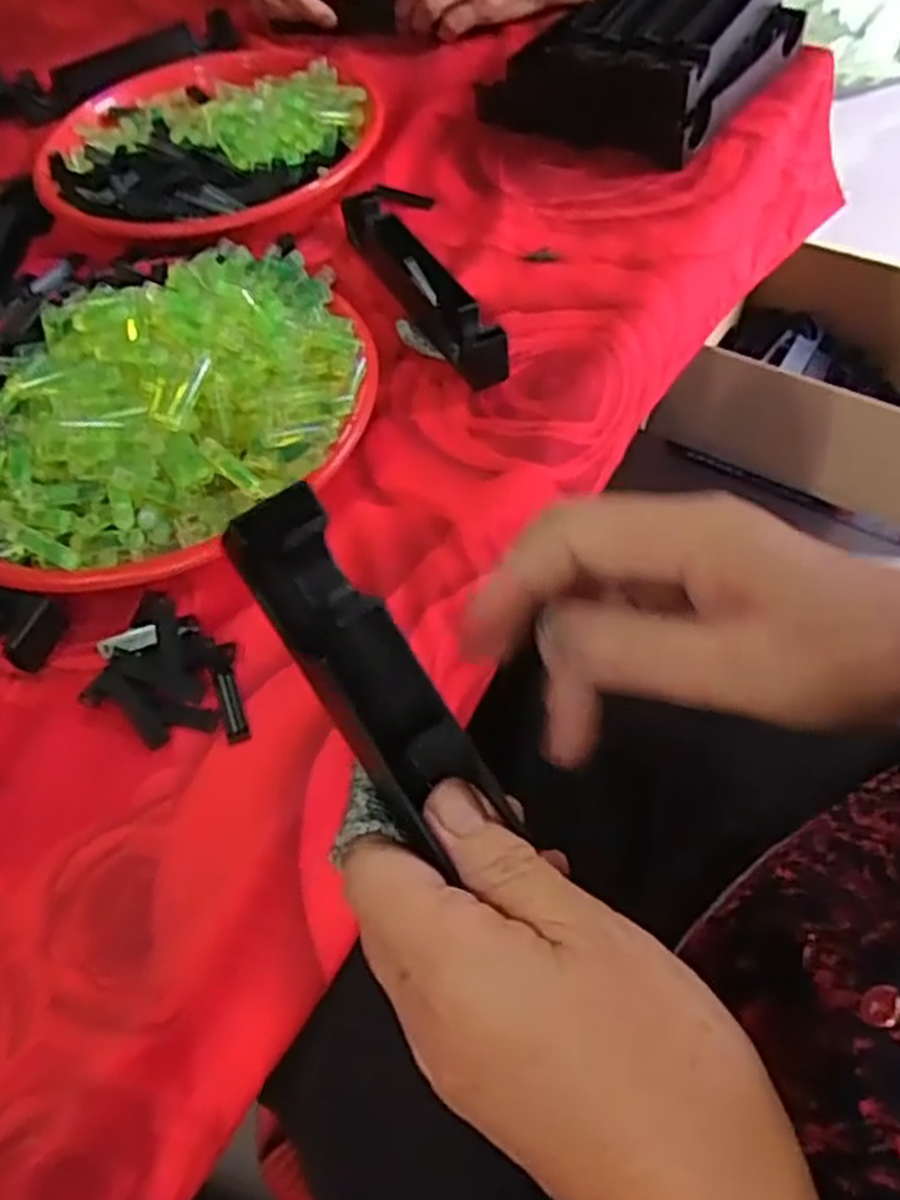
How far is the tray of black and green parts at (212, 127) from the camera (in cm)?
64.1
